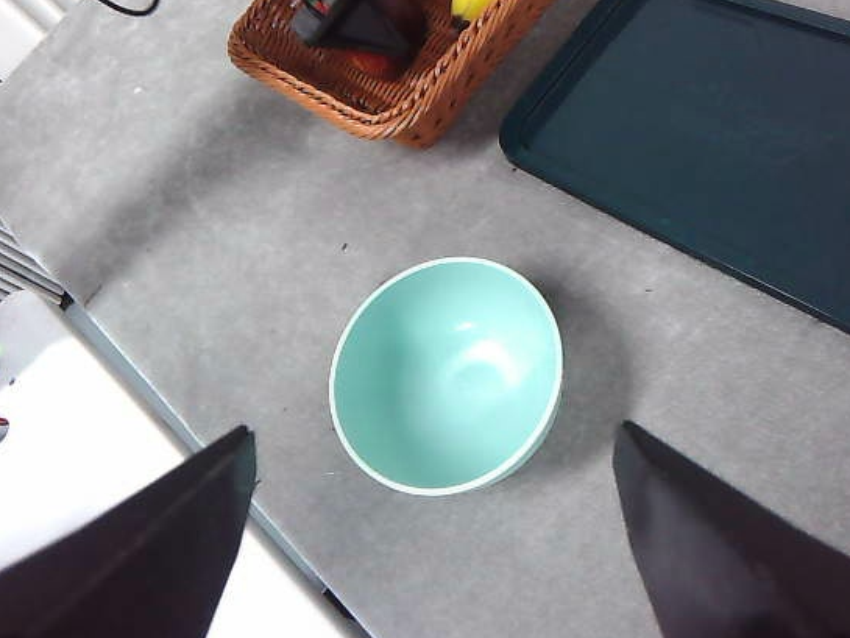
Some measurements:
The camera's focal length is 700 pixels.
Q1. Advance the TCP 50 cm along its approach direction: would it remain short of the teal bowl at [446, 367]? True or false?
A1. false

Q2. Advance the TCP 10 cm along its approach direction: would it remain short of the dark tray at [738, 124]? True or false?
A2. true

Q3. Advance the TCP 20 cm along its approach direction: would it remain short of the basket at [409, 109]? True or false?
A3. true

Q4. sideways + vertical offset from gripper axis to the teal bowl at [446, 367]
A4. 0.7 cm to the right; 11.6 cm down

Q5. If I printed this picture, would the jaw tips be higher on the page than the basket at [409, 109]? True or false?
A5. false

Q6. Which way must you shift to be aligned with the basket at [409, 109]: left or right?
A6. left

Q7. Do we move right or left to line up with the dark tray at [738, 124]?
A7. right

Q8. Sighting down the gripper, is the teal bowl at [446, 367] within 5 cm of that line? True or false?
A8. false

